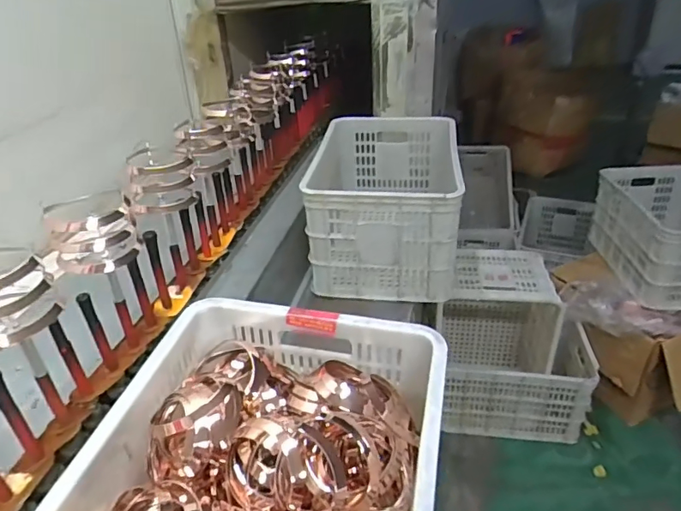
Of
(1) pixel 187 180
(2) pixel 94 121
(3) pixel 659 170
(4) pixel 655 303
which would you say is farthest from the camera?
(3) pixel 659 170

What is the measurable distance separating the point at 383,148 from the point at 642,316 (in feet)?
3.054

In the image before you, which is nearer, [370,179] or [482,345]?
[370,179]

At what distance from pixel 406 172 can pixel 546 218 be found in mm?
1182

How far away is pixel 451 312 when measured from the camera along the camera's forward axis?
190.3cm

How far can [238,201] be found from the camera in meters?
1.213

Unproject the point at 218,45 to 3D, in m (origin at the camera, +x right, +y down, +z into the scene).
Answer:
(-0.372, -0.642, 1.571)

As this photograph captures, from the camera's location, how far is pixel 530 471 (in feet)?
5.362

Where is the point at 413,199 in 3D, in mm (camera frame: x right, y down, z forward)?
(151, -116, 1060)

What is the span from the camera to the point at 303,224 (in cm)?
118.8

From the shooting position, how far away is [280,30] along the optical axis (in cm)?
158.8

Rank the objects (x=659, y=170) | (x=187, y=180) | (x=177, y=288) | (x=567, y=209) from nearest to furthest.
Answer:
(x=187, y=180)
(x=177, y=288)
(x=659, y=170)
(x=567, y=209)

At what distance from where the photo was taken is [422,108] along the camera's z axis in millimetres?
1511

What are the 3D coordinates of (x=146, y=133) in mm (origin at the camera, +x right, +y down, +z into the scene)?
(-544, -342, 1445)

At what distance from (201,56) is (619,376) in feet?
5.403

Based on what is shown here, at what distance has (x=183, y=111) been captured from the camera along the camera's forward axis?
1590 millimetres

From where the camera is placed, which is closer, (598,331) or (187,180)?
(187,180)

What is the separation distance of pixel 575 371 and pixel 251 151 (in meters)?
1.254

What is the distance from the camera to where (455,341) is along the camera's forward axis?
195.3 cm

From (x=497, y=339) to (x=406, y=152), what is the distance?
79.8 centimetres

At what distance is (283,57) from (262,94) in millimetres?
268

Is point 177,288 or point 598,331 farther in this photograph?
point 598,331

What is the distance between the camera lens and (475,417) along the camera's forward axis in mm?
1681
